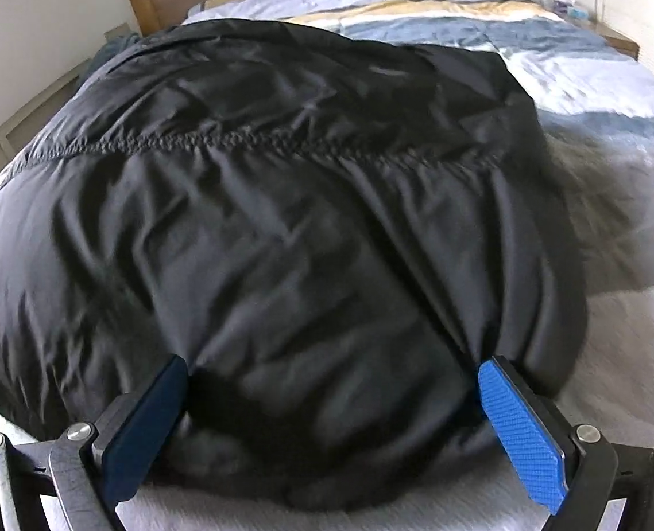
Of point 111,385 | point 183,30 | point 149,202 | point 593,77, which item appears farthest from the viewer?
point 593,77

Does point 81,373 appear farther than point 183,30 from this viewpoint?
No

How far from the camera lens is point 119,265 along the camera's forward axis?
0.116m

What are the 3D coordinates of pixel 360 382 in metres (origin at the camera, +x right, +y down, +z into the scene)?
(0.010, 0.035, 0.101)

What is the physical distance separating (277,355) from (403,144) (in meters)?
0.109

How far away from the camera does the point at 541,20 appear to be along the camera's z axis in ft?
2.031

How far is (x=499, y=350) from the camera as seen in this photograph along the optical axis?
104mm

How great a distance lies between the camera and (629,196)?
21.4 cm

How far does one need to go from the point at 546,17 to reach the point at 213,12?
1.122 meters

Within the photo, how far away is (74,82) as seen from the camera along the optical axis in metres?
1.285

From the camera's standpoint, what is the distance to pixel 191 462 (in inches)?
3.91

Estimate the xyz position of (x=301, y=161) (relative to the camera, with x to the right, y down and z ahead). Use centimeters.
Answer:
(-1.0, -4.2, 14.1)

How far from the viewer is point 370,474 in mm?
99

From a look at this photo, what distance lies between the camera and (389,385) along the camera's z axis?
0.331ft

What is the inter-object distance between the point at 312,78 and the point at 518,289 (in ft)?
0.485

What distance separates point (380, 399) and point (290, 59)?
0.197 m

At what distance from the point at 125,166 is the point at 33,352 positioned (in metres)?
0.092

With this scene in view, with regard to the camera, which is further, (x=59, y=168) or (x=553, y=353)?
(x=59, y=168)

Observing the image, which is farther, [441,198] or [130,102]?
[130,102]

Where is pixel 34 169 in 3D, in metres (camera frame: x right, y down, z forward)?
(-0.174, -0.056, 0.151)

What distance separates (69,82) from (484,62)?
191.3cm

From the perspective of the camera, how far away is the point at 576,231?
0.679 feet

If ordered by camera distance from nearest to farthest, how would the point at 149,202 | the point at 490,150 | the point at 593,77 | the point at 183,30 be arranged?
the point at 149,202, the point at 490,150, the point at 183,30, the point at 593,77
